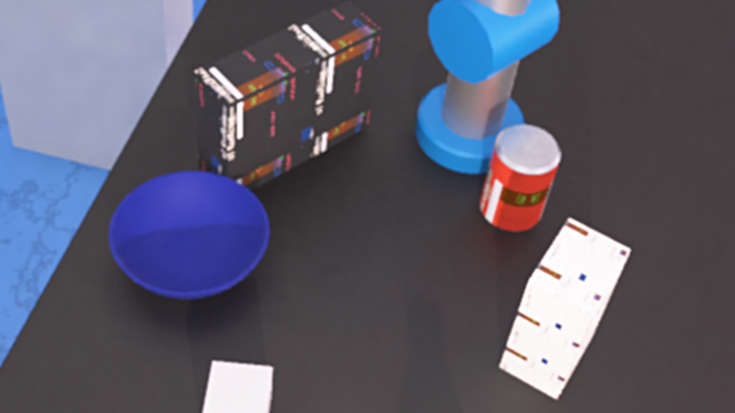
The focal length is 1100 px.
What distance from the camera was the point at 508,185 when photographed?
121.6cm

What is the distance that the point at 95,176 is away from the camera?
2.42 metres

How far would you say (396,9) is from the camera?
4.942 ft

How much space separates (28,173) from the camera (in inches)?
94.71

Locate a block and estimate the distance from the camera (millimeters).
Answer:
[236,404], 1044 millimeters

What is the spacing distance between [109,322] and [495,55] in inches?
19.21

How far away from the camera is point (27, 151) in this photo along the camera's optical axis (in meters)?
2.44

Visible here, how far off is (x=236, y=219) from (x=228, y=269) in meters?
0.06

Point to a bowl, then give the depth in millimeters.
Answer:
[189, 233], 1229 millimeters

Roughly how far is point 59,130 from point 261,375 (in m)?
1.45

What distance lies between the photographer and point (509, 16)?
117.2 centimetres

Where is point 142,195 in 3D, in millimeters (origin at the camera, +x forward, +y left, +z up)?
(1214, 244, 12)

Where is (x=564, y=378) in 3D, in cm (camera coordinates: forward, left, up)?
(111.0, -19.9, -17.3)

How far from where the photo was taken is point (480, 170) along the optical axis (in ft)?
4.33

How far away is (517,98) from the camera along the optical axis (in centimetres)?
141.8

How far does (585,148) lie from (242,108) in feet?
1.50
